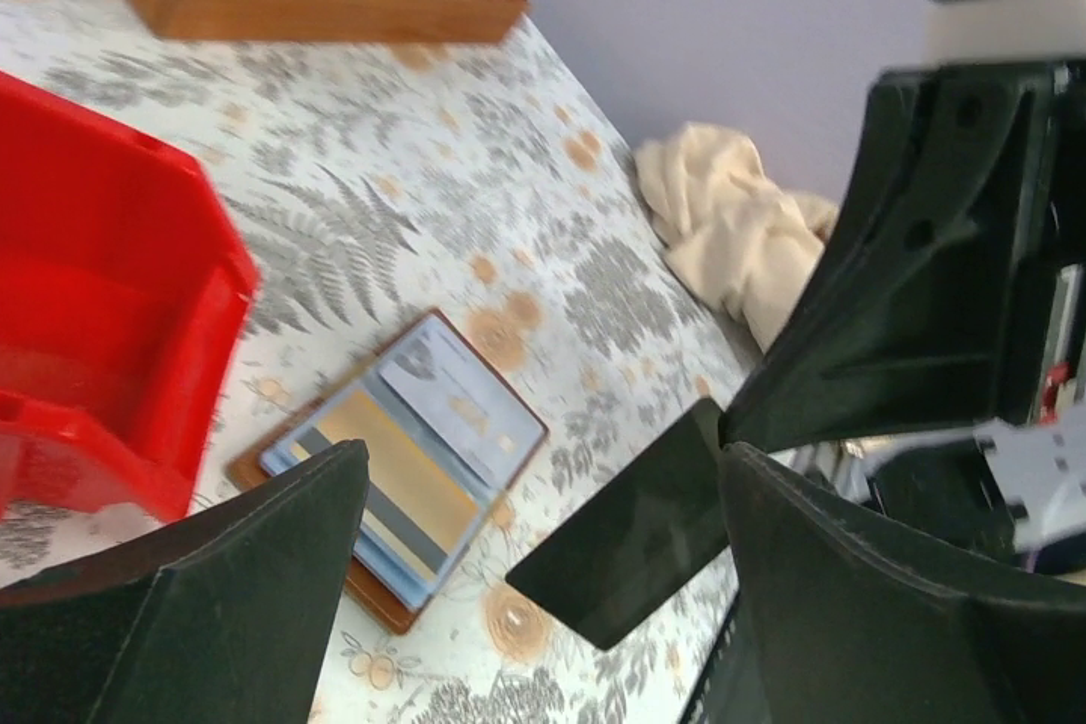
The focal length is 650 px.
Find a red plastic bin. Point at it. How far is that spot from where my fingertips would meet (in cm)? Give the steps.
Where the fingertips would meet: pixel (544, 450), depth ~ 14.9 cm
Red plastic bin: pixel (86, 275), depth ~ 26.6 cm
Ahead = object depth - fingertip depth = 26.6 - 14.9 = 11.7 cm
Right of the fingertips ~ -19.1 cm
Down from the fingertips ~ -5.7 cm
Straight-line distance = sqrt(ahead**2 + right**2 + down**2) = sqrt(11.7**2 + (-19.1)**2 + (-5.7)**2) = 23.1 cm
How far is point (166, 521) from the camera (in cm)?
21.4
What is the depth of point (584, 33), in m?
0.742
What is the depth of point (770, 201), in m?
0.612
